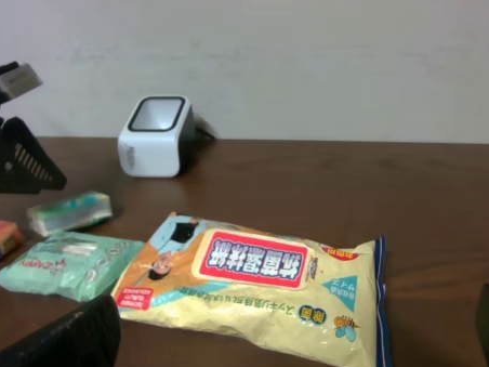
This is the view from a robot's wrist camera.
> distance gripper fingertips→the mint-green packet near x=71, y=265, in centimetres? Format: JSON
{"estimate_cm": 28.4}
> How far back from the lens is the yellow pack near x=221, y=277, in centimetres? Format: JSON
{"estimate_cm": 27.1}
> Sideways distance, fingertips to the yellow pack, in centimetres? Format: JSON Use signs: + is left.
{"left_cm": 5.3}
